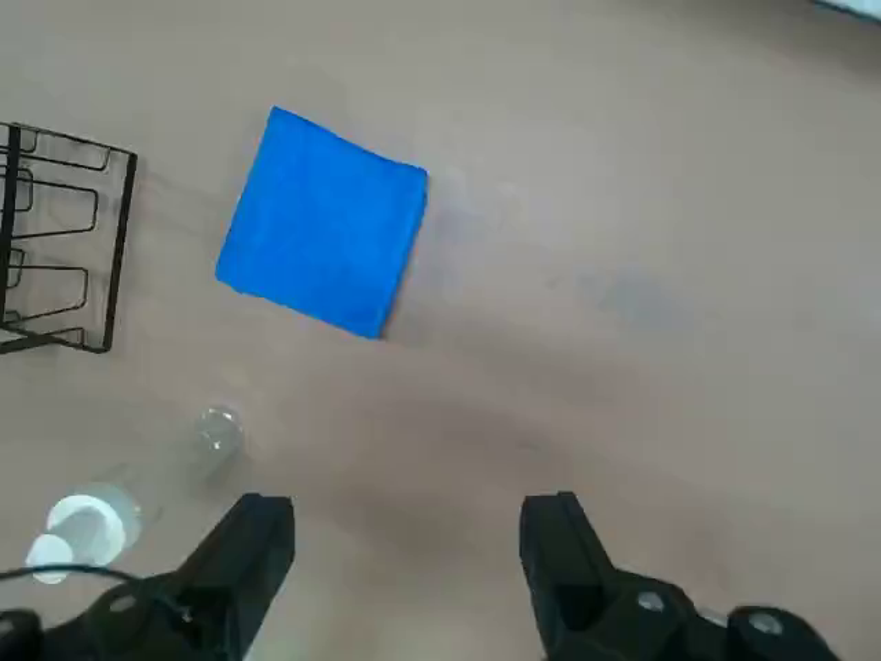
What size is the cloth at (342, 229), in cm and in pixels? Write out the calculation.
Real span ≈ 17.8 cm
Edges: (242, 194), (408, 253)
Span in the image = √((408 − 242)² + (253 − 194)²) = 176 px
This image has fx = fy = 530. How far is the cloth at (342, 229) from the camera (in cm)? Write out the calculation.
Distance from the camera = focal length × real span ÷ span in the image = 530 × 17.8 ÷ 176 = 53.6 cm
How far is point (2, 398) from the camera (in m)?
0.626
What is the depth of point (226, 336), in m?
0.601
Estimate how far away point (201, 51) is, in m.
0.549
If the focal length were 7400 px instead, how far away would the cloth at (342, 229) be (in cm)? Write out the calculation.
Distance from the camera = focal length × real span ÷ span in the image = 7400 × 17.8 ÷ 176 = 748.4 cm
